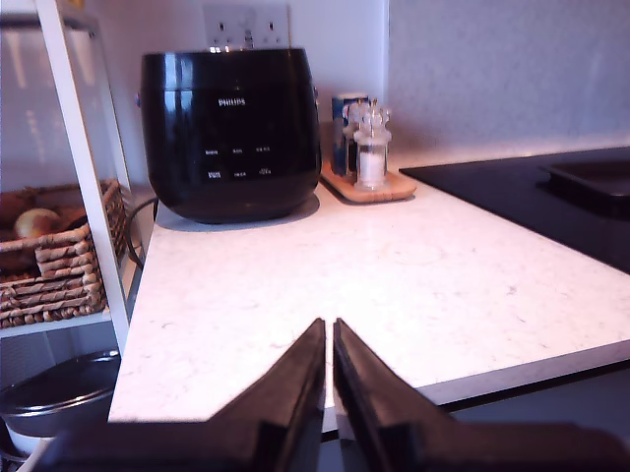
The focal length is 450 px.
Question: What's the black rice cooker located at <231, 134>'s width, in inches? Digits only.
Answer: 8.7

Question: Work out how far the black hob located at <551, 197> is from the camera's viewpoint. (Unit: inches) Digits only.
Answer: 28.0

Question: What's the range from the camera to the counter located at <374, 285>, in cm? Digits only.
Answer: 43.1

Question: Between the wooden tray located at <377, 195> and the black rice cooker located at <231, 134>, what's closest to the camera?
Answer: black rice cooker

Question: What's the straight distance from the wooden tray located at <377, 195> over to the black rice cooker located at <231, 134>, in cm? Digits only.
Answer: 25.7

